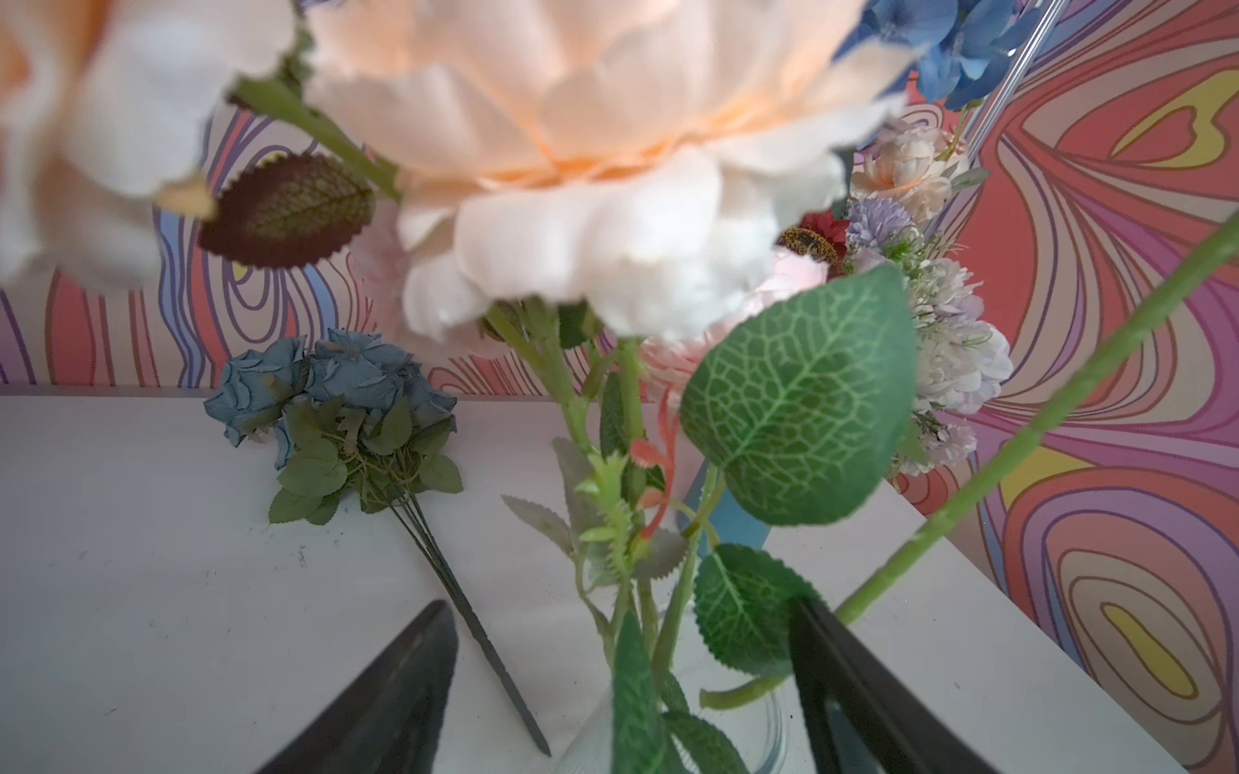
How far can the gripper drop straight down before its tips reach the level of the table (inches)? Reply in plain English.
The drop is 10.9 inches.

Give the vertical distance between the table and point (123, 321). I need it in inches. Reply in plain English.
Its height is 2.2 inches.

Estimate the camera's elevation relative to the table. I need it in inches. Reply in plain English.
It's 14.4 inches up.

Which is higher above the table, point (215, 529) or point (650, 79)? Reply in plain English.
It's point (650, 79).

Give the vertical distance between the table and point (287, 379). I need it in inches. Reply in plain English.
It's 3.9 inches up.

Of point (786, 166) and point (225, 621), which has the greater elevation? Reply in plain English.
It's point (786, 166).

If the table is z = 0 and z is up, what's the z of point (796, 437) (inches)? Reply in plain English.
Its height is 13.0 inches.

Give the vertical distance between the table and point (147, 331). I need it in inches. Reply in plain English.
It's 1.8 inches up.

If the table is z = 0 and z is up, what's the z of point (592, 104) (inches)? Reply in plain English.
It's 14.4 inches up.

